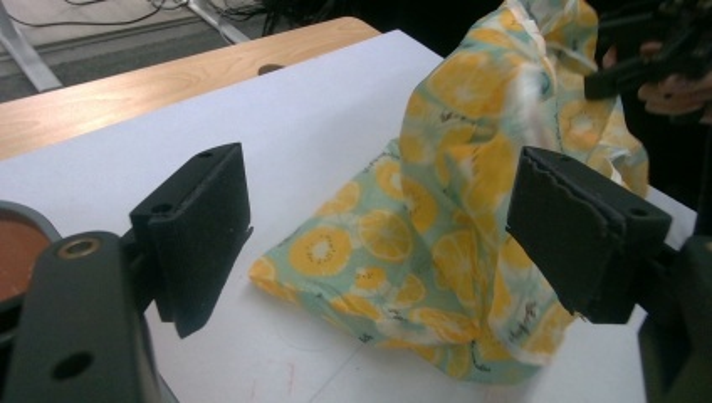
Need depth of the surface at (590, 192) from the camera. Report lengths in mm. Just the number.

79

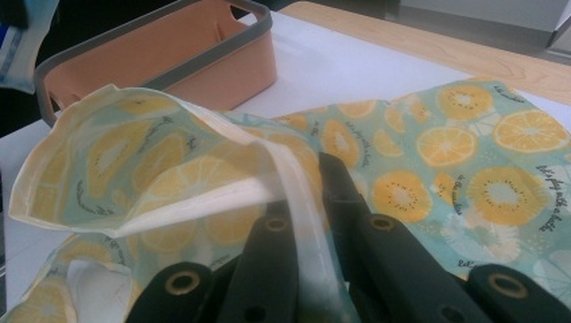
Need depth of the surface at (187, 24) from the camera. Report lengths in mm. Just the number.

471

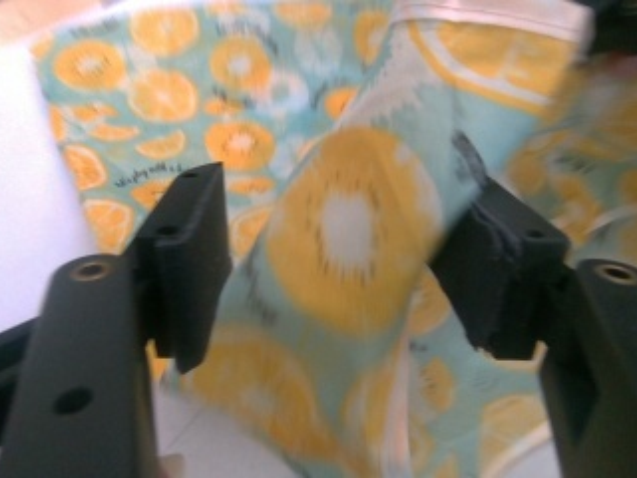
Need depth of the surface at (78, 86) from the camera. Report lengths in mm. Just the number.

289

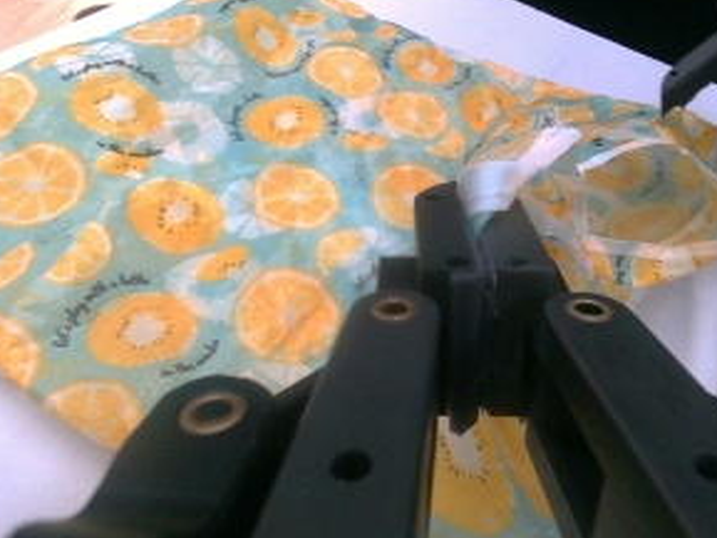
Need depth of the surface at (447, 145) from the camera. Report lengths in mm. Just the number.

352

